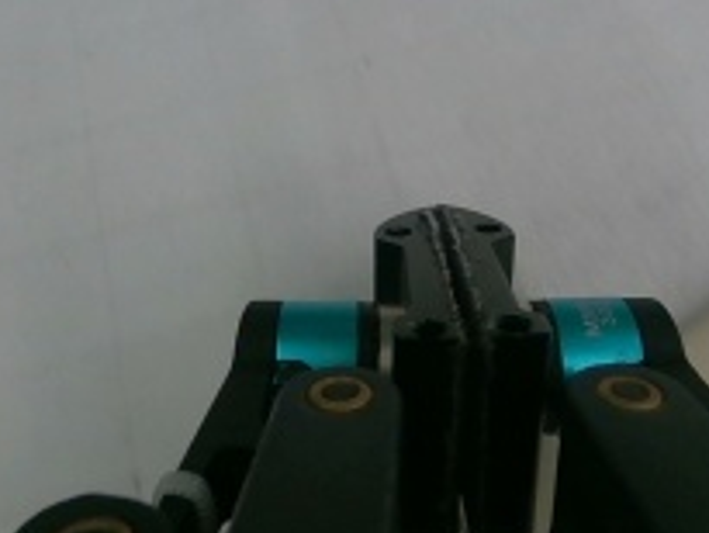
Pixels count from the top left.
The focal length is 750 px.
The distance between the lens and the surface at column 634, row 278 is 11.2cm.
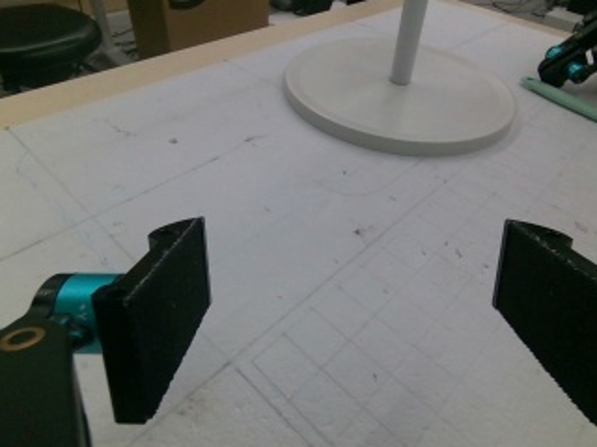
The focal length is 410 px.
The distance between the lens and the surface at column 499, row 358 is 18.5cm.
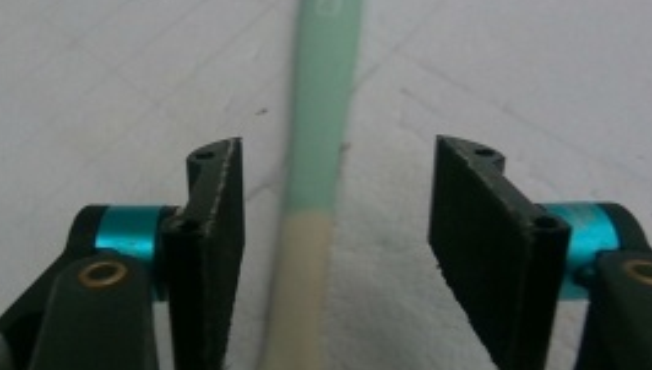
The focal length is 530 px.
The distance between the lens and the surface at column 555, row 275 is 7.1cm.
